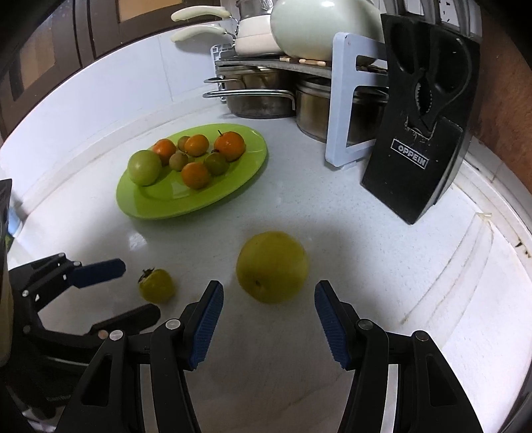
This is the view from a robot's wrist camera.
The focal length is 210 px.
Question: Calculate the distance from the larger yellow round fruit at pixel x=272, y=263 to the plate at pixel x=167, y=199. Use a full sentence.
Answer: The larger yellow round fruit at pixel x=272, y=263 and the plate at pixel x=167, y=199 sit about 170 mm from each other.

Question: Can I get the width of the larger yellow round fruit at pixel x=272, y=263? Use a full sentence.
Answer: From the image, the width of the larger yellow round fruit at pixel x=272, y=263 is estimated at 47 mm.

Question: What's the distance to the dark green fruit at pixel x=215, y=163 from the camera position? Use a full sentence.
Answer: From the viewpoint of this photo, the dark green fruit at pixel x=215, y=163 is 229 mm away.

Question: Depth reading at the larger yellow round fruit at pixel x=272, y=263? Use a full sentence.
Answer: In camera coordinates, the larger yellow round fruit at pixel x=272, y=263 has a depth of 121 mm.

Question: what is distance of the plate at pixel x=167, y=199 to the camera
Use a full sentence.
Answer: From the lens, the plate at pixel x=167, y=199 is about 223 mm away.

